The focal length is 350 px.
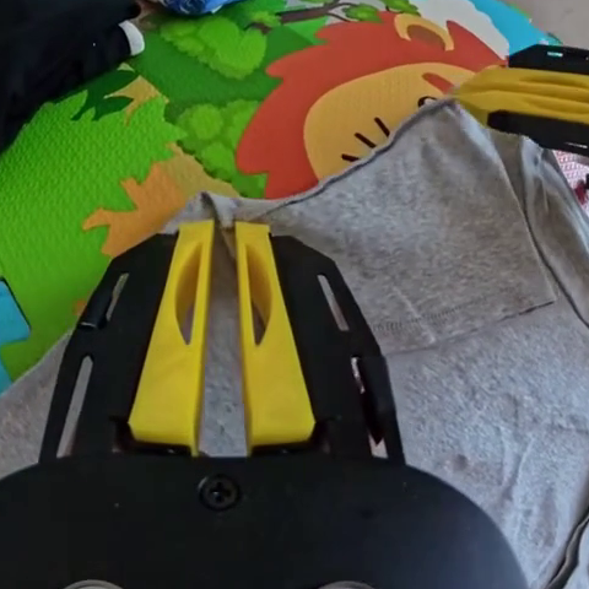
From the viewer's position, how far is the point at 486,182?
0.250 metres

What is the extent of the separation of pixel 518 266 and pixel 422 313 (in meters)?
0.100

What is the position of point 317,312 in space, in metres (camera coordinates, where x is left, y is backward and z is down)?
(-0.006, -0.091, 0.005)

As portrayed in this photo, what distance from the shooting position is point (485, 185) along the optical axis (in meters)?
0.250

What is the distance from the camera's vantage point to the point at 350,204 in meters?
0.224

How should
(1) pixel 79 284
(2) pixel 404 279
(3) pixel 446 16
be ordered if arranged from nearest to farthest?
(1) pixel 79 284, (2) pixel 404 279, (3) pixel 446 16

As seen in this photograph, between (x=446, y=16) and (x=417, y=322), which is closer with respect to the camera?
(x=417, y=322)

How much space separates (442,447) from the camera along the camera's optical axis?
20.2 cm

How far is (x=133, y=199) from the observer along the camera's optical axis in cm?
20.5

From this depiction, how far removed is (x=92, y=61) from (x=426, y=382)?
34.1cm

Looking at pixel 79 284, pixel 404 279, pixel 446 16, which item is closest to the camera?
pixel 79 284

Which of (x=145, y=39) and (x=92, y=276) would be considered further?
(x=145, y=39)

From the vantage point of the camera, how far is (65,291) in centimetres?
18.3

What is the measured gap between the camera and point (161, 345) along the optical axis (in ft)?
0.254

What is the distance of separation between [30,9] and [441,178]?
1.169 ft

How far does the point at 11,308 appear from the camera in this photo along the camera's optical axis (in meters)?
0.172

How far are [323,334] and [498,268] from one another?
0.715 ft

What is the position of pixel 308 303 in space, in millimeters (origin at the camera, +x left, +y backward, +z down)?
(-4, -93, 2)

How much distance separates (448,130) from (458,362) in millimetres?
177

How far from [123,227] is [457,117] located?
0.274 meters

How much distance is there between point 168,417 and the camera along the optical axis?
0.217 ft

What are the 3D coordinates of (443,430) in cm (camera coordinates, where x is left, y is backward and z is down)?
(-9.4, -20.5, 8.7)

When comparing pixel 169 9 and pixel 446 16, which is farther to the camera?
pixel 446 16
